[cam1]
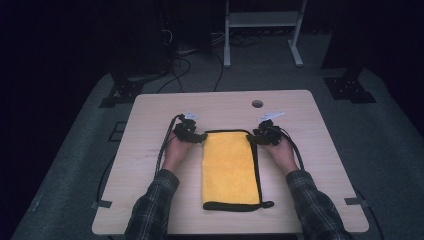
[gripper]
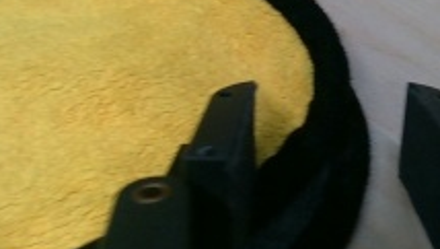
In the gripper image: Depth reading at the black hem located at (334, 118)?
11.4cm
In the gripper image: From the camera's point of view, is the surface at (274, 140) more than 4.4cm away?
yes
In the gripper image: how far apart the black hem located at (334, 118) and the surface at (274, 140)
2.6cm
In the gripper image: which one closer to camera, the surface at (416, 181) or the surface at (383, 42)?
the surface at (416, 181)
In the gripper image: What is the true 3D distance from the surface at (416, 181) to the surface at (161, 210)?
5.2cm
